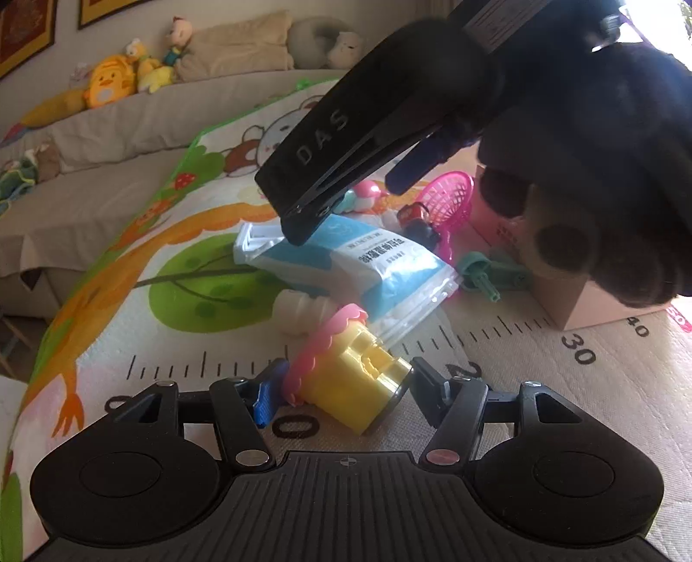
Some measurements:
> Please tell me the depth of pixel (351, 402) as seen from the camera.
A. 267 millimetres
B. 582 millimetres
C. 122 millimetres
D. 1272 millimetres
C. 122 millimetres
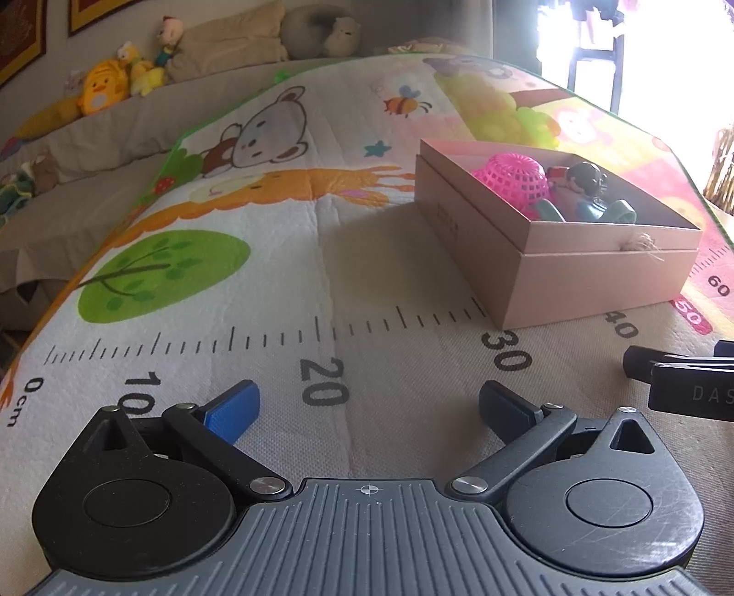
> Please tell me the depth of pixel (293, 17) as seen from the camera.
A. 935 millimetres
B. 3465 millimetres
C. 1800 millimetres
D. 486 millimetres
A. 935 millimetres
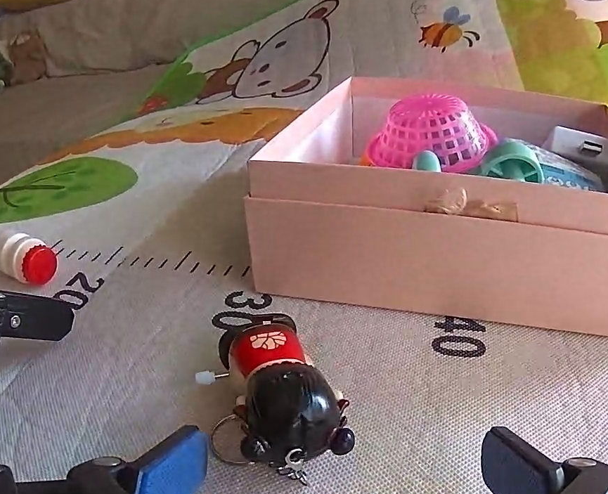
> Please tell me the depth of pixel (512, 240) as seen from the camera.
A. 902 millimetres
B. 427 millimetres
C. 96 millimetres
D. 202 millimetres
D. 202 millimetres
